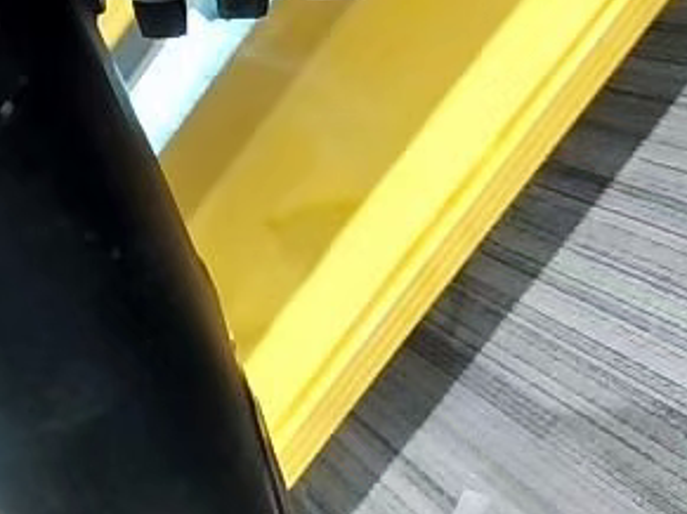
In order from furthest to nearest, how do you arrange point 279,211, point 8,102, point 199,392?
point 279,211
point 199,392
point 8,102

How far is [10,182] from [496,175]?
581mm

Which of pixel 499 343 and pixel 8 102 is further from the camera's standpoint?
pixel 499 343

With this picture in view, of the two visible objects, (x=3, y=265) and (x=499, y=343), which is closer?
(x=3, y=265)

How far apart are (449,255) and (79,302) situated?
565 mm

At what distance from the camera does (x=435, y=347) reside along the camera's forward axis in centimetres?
83.5

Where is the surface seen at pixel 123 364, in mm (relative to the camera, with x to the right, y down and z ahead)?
(-24, 12, 76)

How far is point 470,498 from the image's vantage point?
0.748 m

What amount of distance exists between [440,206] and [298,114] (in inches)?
8.87

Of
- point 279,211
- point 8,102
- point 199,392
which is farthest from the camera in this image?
point 279,211

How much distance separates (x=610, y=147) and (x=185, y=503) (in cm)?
81.5

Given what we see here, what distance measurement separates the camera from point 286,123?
770 mm

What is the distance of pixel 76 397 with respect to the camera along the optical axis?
7.5 centimetres

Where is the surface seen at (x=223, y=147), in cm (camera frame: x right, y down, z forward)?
(-13.8, -12.9, 81.2)

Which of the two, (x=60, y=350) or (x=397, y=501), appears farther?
(x=397, y=501)

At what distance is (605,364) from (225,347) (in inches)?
27.68

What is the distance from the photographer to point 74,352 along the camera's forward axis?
7.2cm

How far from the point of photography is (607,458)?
707 mm

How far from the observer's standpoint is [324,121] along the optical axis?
2.432ft

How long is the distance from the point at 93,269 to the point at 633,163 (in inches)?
32.16

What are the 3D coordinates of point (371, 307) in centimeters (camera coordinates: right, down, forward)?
(2.1, 3.9, 60.7)

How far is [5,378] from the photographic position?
0.071 metres

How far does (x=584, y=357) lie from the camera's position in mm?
754
